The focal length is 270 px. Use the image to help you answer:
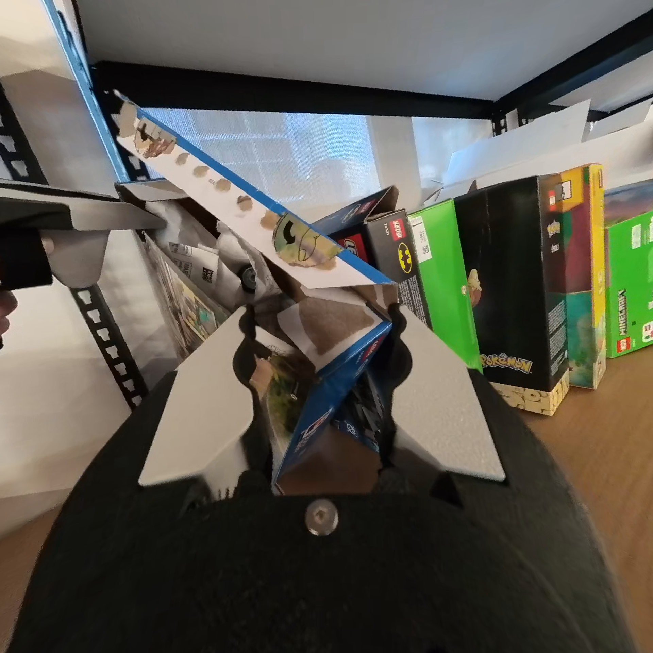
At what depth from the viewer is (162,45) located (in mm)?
398

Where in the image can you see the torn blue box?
[339, 388]

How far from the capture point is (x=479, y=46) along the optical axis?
2.050 ft

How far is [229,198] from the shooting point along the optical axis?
0.16m

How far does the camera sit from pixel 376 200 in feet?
0.68

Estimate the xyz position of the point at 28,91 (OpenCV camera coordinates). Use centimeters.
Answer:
(-40.8, -32.2, 37.5)

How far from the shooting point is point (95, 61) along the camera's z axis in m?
0.39

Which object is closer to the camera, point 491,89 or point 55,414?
point 55,414

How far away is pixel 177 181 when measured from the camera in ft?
0.54

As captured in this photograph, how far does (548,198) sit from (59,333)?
0.65 metres

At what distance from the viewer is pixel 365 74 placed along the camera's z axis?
0.61m

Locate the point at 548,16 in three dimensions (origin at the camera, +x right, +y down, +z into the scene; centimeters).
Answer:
(47.8, -66.7, 59.0)

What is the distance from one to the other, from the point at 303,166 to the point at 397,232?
0.49 metres

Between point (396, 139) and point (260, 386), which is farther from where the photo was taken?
point (396, 139)

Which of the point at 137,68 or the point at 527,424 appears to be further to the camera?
the point at 137,68

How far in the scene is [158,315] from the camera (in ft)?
1.56

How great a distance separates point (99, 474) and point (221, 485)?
0.03 metres

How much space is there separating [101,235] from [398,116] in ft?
2.71
